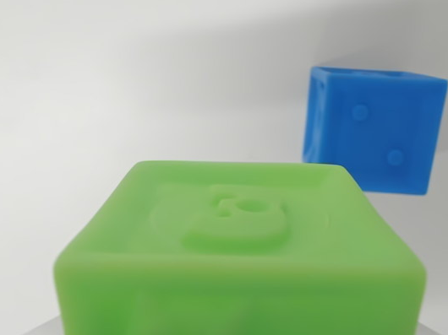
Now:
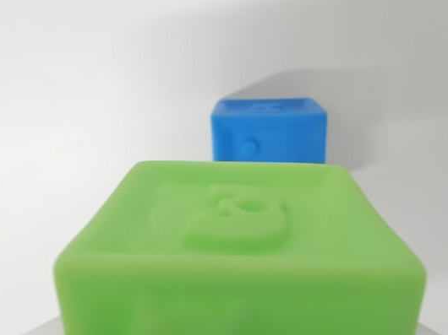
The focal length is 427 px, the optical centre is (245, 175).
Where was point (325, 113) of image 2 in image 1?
[445, 82]
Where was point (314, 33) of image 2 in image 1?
[416, 5]
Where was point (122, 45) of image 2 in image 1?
[220, 1]
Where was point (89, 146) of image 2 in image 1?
[170, 104]
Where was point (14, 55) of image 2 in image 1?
[107, 1]
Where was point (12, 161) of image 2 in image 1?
[89, 113]
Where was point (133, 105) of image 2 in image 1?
[221, 65]
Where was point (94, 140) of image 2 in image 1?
[177, 98]
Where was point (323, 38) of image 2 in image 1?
[425, 11]
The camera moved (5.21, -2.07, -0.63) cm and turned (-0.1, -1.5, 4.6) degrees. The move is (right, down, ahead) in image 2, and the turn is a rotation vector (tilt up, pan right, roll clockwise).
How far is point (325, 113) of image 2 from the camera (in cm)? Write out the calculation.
In image 1: (445, 82)
Lens distortion: small
Without the rotation = (445, 82) rotated by (0.1, 1.5, -4.6) degrees = (451, 64)
Parallax in x = 451 - 325 = 126 px
Pixels from centre = 451 - 245 = 206 px
Depth = (focal length * move right - pixels from centre * move ahead) / parallax = (427 * 5.21 - 206 * (-0.63)) / 126 = (2224.67 - (-129.78)) / 126 = 2354.45 / 126 = 18.7 cm
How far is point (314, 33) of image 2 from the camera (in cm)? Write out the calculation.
In image 1: (416, 5)
Lens distortion: small
Without the rotation = (416, 5) rotated by (0.1, 1.5, -4.6) degrees = (415, -11)
Parallax in x = 415 - 314 = 101 px
Pixels from centre = 415 - 245 = 170 px
Depth = (focal length * move right - pixels from centre * move ahead) / parallax = (427 * 5.21 - 170 * (-0.63)) / 101 = (2224.67 - (-107.1)) / 101 = 2331.77 / 101 = 23.1 cm
